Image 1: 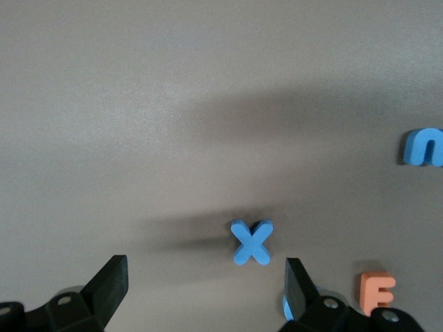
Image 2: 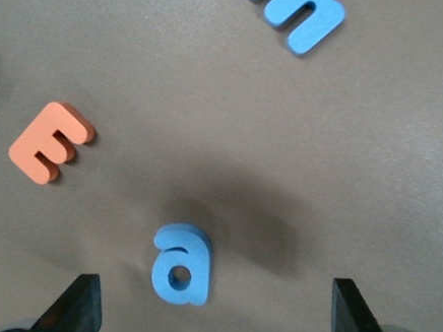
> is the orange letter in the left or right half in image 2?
left
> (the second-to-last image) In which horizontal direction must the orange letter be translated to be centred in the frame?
left
